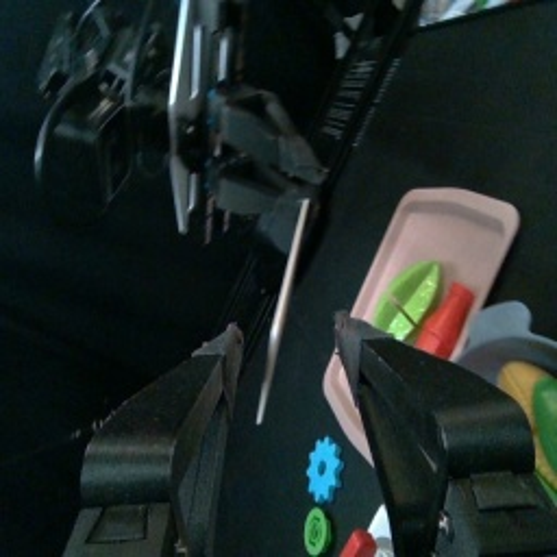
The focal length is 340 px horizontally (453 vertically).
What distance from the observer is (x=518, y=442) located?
7.1 centimetres

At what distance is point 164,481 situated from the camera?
0.069 meters

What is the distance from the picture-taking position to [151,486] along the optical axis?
0.069 metres

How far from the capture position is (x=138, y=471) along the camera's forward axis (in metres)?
0.069

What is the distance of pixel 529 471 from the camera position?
2.82 inches

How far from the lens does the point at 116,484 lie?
69mm

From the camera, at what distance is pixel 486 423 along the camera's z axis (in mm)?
72
